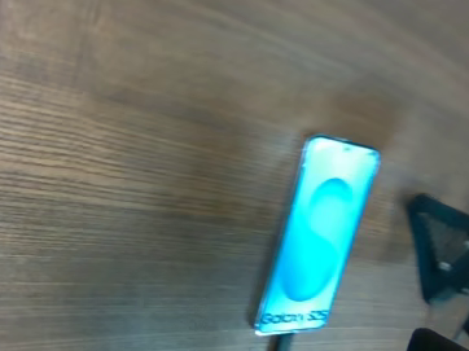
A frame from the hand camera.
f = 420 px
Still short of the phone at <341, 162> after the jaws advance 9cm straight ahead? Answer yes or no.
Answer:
yes
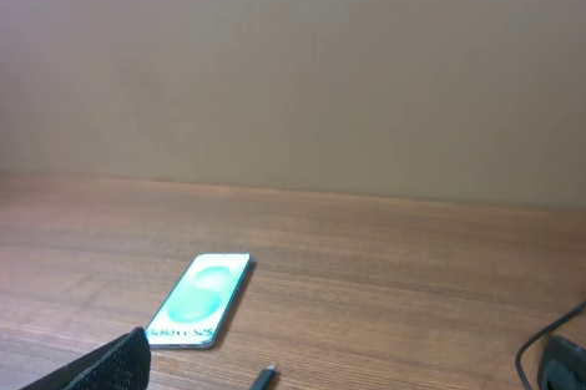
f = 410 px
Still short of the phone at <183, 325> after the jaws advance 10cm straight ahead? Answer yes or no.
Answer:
yes
